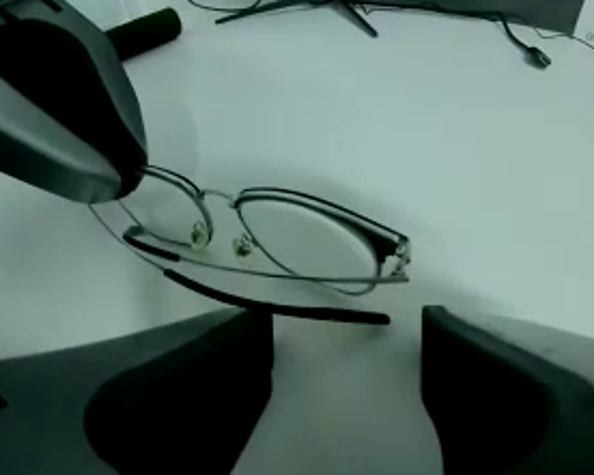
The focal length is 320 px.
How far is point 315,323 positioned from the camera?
0.14 meters

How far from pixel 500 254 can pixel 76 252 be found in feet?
0.75

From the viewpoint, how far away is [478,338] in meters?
0.08

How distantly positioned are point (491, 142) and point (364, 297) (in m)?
0.14

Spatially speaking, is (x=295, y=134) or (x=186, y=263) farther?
(x=295, y=134)

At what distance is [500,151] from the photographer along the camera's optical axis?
0.18m

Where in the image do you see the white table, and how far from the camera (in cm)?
[573,173], 15.2 cm

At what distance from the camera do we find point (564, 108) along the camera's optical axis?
191 millimetres

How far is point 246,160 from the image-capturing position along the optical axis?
0.713ft

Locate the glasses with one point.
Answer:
(285, 235)

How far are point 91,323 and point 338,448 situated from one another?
123mm

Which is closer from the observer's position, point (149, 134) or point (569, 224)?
point (569, 224)

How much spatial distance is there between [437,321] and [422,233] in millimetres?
65

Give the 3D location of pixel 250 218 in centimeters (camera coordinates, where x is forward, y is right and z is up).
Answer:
(18.2, -2.5, 1.0)

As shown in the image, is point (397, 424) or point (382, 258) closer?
point (397, 424)

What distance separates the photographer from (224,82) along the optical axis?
31.5 centimetres

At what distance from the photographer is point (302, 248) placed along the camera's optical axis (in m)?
0.16

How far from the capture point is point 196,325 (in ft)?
0.28

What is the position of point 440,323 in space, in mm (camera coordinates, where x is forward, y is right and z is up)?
(95, 42, -27)
